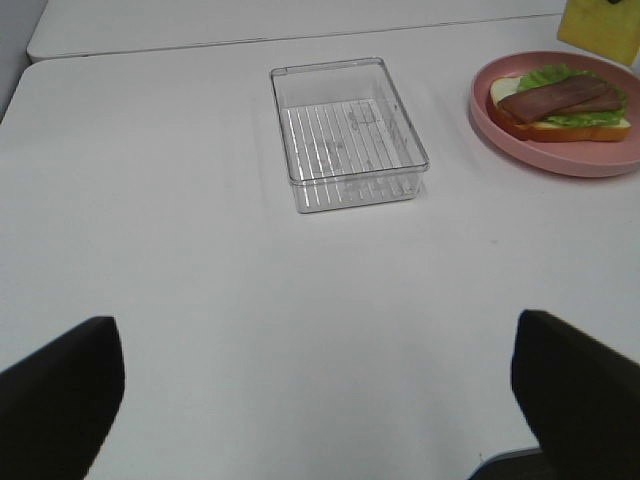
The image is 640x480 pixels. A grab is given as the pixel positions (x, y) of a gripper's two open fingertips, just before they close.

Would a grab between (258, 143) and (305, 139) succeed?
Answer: Yes

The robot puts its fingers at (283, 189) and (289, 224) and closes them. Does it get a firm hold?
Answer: No

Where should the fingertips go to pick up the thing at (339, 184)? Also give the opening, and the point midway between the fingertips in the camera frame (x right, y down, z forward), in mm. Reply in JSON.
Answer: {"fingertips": [[372, 126], [418, 118]], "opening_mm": 54, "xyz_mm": [86, -105, 544]}

